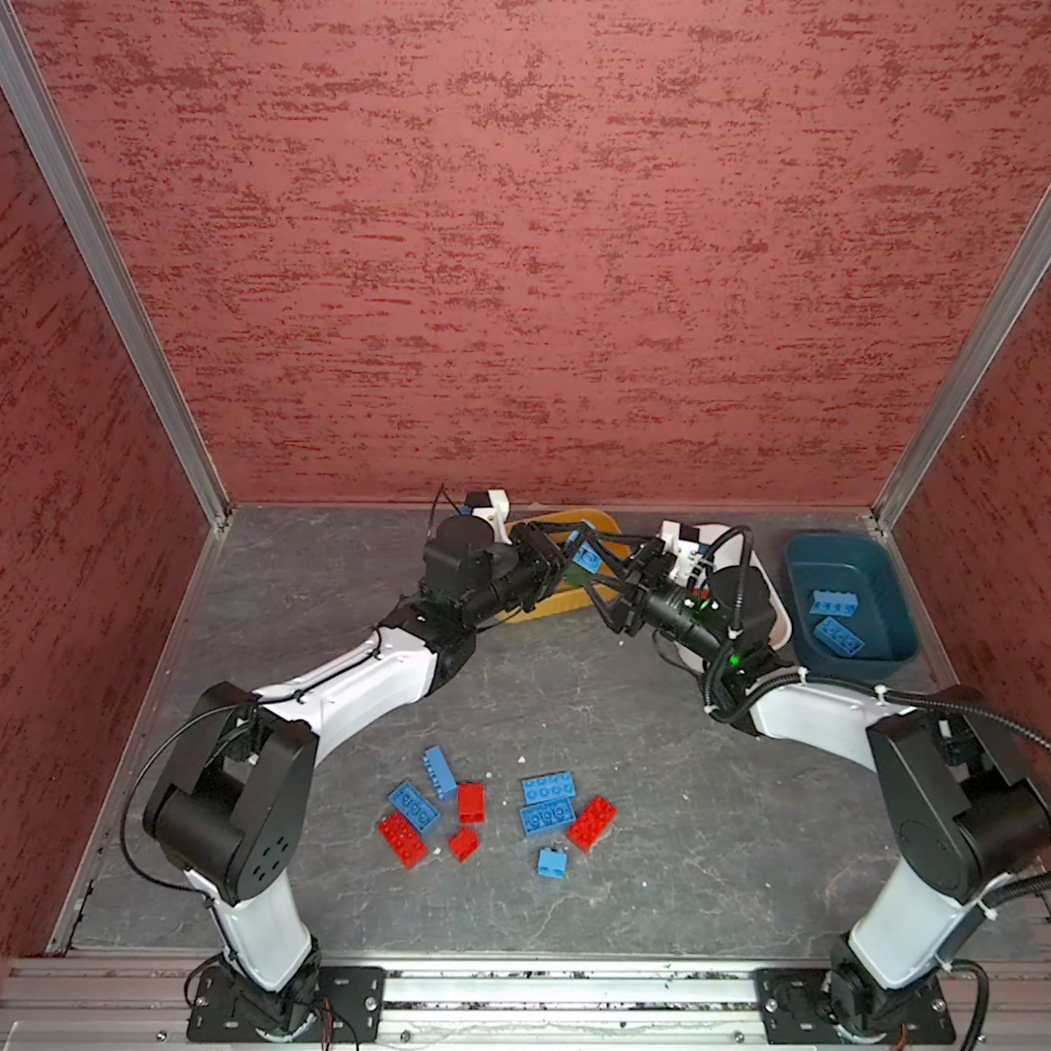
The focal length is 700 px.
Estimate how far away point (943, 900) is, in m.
0.524
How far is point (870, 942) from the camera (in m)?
0.642
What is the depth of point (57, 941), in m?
0.852
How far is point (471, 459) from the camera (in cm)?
119.2
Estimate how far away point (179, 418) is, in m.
1.099
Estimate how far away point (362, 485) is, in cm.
123.7
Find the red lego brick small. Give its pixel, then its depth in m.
(466, 842), 0.861 m
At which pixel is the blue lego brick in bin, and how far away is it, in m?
(830, 601), 1.085 m
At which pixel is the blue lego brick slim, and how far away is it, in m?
(440, 769), 0.909 m
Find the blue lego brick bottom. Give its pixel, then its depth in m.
(409, 801), 0.894 m
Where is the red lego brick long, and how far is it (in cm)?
(408, 843), 85.5 cm
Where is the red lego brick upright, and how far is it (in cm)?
(473, 795), 90.7 cm
